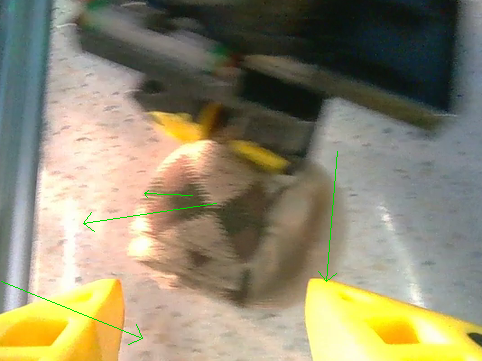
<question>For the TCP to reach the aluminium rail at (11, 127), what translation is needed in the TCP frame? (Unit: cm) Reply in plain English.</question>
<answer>11.5 centimeters to the left, 0.4 centimeters up and 12.0 centimeters forward, relative to the hand.</answer>
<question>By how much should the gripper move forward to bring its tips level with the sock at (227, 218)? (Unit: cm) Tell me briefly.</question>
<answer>4.0 centimeters from the fingertips.</answer>
